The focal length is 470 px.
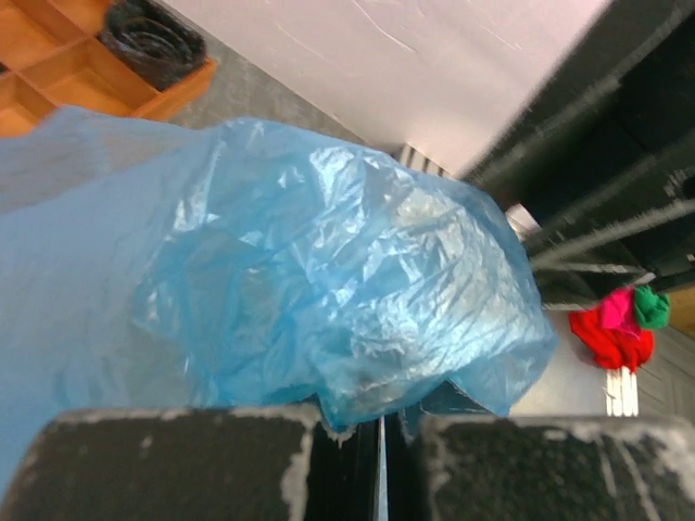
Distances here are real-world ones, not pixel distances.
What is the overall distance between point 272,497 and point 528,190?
144 mm

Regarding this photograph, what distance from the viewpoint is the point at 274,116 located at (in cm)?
63.0

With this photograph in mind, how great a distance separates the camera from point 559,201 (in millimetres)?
152

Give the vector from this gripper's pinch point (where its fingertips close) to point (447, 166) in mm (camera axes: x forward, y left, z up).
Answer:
(607, -153, 172)

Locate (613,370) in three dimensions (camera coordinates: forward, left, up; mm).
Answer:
(802, -478, -199)

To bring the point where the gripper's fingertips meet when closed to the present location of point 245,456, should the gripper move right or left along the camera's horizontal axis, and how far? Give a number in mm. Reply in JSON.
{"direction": "left", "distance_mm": 18}

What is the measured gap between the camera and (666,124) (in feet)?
0.418

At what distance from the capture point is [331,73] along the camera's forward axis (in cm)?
66.4

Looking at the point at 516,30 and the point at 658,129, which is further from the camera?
the point at 516,30

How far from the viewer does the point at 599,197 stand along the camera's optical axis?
4.86 inches

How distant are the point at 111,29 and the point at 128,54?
1.09 inches

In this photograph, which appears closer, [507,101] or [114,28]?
[114,28]

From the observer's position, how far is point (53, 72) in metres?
0.481

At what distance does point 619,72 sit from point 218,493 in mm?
141

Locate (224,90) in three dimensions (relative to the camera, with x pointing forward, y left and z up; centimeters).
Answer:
(60.5, 15.4, 21.4)

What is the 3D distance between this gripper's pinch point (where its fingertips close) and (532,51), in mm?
540

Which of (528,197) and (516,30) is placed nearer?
(528,197)

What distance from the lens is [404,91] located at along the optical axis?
2.158 feet

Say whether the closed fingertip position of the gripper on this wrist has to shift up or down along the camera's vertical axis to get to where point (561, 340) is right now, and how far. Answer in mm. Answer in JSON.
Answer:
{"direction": "down", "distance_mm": 115}

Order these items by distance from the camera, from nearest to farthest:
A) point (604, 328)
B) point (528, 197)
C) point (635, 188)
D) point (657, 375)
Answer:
1. point (635, 188)
2. point (528, 197)
3. point (604, 328)
4. point (657, 375)

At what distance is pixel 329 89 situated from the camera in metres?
0.682

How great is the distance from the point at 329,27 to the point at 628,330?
68.5 centimetres

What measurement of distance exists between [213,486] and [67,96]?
0.571 m

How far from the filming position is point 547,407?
0.685 meters

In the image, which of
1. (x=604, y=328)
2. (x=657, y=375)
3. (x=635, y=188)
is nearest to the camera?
(x=635, y=188)

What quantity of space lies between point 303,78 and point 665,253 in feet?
1.992

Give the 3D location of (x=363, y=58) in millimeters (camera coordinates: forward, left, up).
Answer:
(633, -22, 273)
